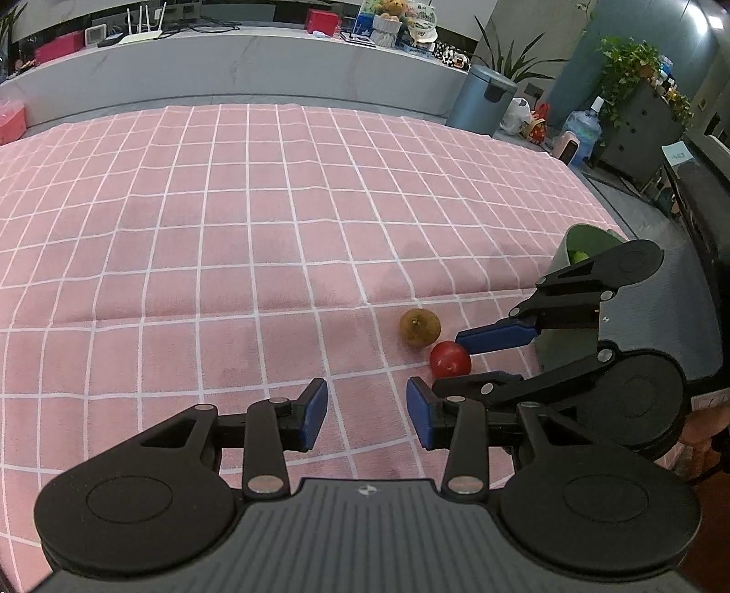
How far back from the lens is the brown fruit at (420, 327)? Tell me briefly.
The brown fruit at (420, 327) sits 21.9 cm from the camera.
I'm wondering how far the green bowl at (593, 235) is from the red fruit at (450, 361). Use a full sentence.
As the crow flies, the red fruit at (450, 361) to the green bowl at (593, 235) is 20.1 cm.
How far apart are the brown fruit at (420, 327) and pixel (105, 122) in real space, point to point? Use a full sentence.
Pixel (105, 122) lies at a distance from the brown fruit at (420, 327) of about 47.0 cm.
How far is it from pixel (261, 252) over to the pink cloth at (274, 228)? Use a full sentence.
The distance of pixel (261, 252) from the pink cloth at (274, 228) is about 2.9 cm.
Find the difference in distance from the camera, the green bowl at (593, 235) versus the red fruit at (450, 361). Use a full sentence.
The green bowl at (593, 235) is more remote from the camera than the red fruit at (450, 361) by 5.9 cm.
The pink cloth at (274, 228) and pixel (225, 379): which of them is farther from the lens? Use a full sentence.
Between pixel (225, 379) and the pink cloth at (274, 228), the one that lies farther from the camera is the pink cloth at (274, 228).
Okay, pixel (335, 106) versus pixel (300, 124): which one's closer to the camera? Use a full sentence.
Of pixel (335, 106) and pixel (300, 124), the lower depth value goes to pixel (300, 124).
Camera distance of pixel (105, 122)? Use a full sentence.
From where the picture was taken, pixel (105, 122) is about 30.3 cm away.
